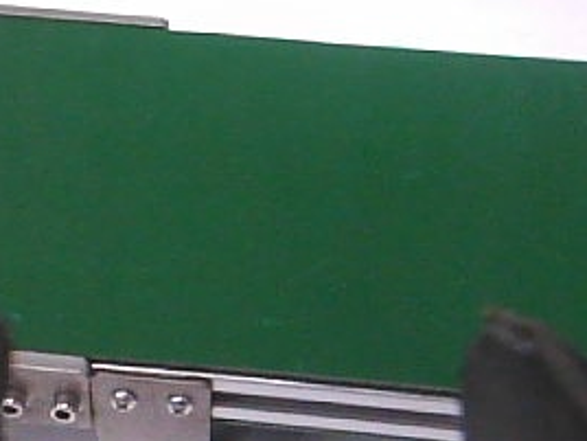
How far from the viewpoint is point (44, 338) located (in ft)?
0.987

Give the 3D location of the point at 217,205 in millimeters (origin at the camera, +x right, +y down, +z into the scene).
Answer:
(-24, -5, 341)

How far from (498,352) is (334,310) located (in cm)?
20.2

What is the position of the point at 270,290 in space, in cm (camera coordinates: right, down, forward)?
(-0.7, 2.0, 31.8)

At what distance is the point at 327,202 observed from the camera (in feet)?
1.132

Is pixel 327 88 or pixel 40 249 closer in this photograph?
pixel 40 249

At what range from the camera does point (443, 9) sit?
53.8 cm

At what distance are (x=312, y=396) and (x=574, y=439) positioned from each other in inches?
8.18

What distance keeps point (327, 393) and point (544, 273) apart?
79 mm

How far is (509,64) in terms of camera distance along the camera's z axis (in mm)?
398

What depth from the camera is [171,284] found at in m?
0.318

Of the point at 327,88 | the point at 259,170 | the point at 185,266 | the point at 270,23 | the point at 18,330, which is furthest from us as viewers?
the point at 270,23

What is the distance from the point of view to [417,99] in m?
0.381

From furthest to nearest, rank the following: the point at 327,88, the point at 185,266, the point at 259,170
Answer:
the point at 327,88, the point at 259,170, the point at 185,266

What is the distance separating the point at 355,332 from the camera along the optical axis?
1.017 ft

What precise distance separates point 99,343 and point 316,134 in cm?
11.0

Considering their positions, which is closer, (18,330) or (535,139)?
(18,330)

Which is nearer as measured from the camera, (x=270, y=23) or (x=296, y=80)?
(x=296, y=80)

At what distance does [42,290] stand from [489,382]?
0.717 feet

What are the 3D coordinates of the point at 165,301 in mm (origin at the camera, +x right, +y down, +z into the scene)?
(-37, 23, 313)

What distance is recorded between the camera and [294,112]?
0.373 metres

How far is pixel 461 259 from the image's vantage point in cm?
33.2

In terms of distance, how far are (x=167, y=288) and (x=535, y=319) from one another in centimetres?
10.7
